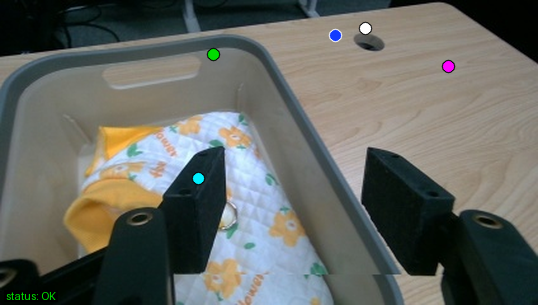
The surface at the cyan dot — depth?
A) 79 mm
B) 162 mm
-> A
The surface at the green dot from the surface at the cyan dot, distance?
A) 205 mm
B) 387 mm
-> A
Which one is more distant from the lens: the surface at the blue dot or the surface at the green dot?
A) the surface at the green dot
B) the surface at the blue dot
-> B
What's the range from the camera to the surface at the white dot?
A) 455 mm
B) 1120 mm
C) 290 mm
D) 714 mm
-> A
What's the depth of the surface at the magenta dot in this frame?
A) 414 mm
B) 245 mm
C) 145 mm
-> A
